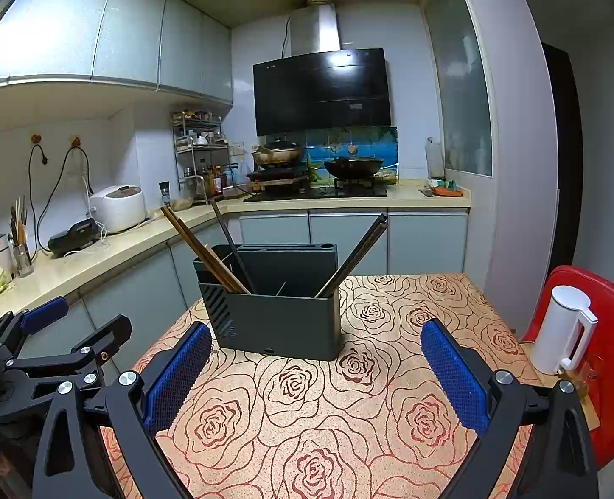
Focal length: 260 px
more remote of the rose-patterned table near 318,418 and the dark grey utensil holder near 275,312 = the dark grey utensil holder
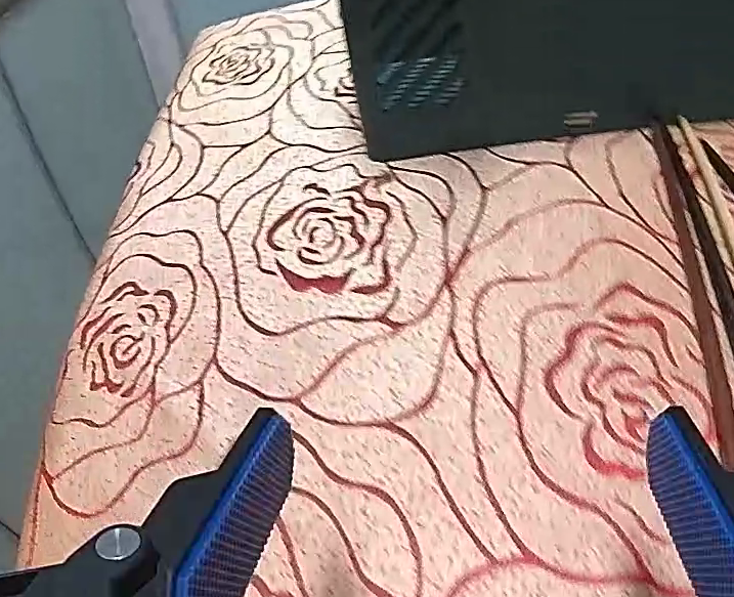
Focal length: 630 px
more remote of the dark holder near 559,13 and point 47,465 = the dark holder near 559,13
